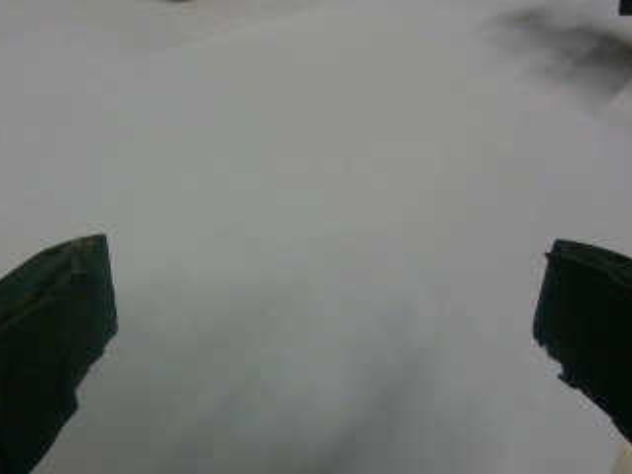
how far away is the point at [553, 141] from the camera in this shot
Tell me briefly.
The distance from the camera to the point at [553, 141] is 27.4 cm.
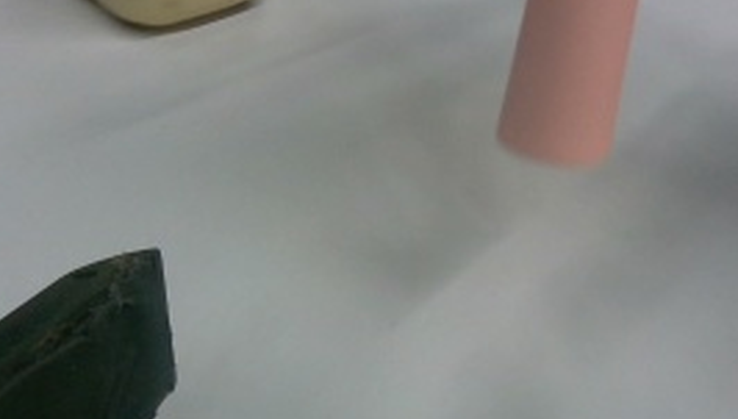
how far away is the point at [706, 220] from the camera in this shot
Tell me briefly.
The distance from the camera to the point at [706, 220] is 25.2 cm.
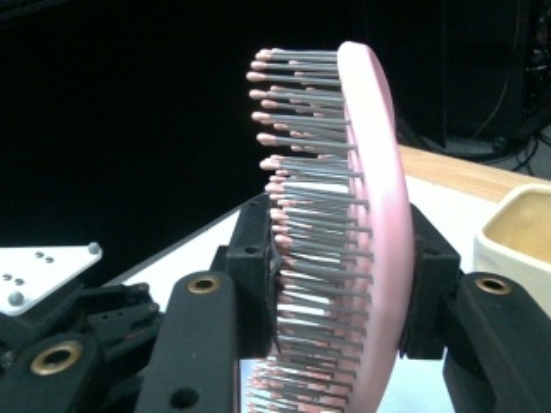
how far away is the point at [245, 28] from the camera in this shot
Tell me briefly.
The distance from the camera to the point at [245, 28] is 118.0 cm.
